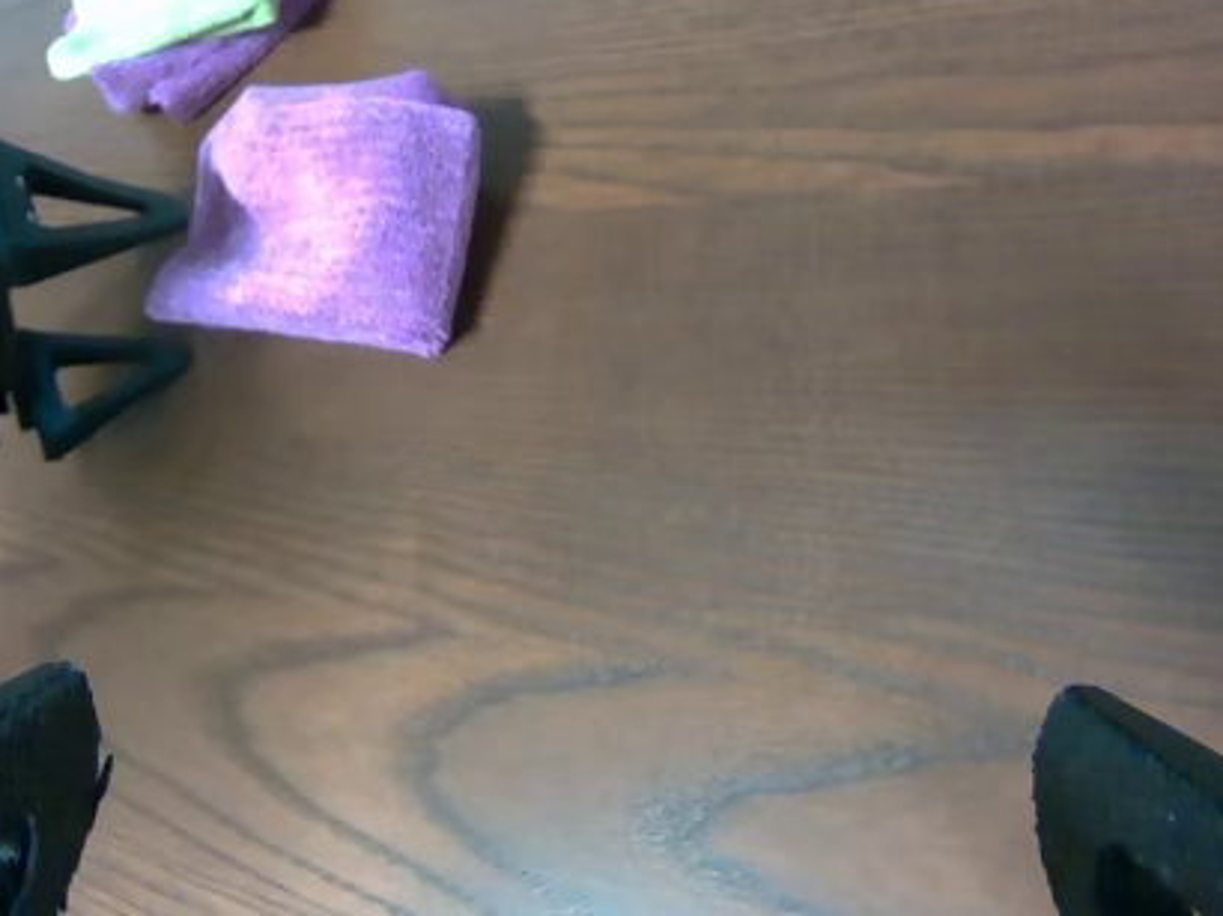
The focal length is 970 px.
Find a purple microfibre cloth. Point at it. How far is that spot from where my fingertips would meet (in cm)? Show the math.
Where the fingertips would meet: pixel (558, 753), depth ≈ 9.5 cm
Purple microfibre cloth: pixel (320, 258), depth ≈ 39.2 cm
Forward = object depth − fingertip depth = 39.2 − 9.5 = 29.7 cm
Right of the fingertips ≈ -9.7 cm
Down from the fingertips ≈ -9.2 cm
Straight-line distance = √(forward² + right² + down²) = √(29.7² + (-9.7)² + (-9.2)²) = 32.6 cm
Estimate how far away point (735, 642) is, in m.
0.301
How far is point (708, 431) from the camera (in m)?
0.336
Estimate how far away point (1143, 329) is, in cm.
28.7
